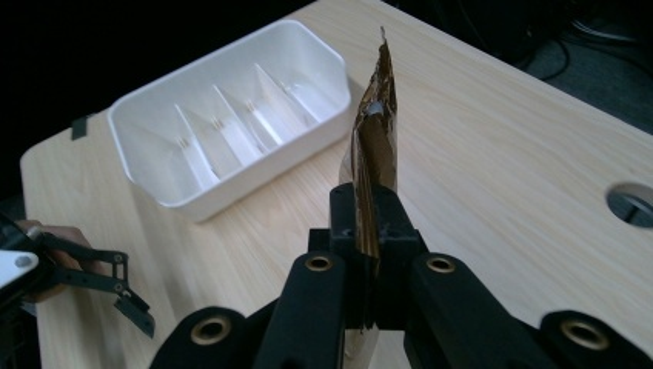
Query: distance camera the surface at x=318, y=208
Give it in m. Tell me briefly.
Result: I'd say 0.35 m.
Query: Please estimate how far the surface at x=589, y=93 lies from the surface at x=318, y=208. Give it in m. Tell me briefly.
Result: ~1.39 m
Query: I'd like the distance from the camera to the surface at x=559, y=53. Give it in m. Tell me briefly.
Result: It's roughly 1.39 m from the lens.
